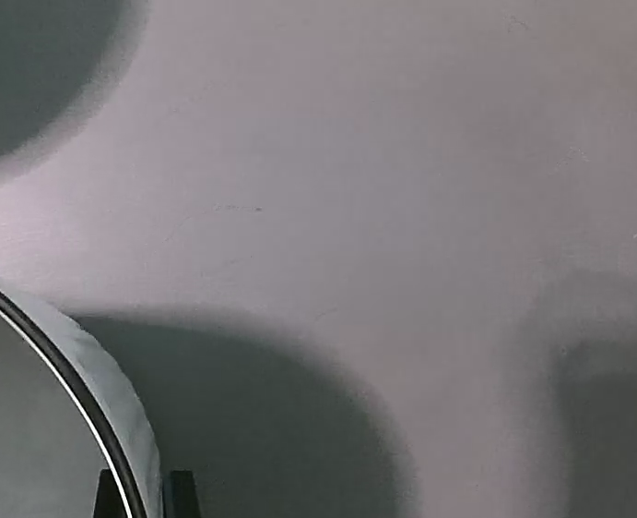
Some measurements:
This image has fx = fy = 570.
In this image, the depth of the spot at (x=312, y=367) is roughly 0.138 meters.
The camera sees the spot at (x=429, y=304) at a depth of 0.142 meters.
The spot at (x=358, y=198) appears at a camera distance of 0.145 meters.
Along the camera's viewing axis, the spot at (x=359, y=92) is 0.149 meters out.
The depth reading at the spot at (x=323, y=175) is 0.145 meters.
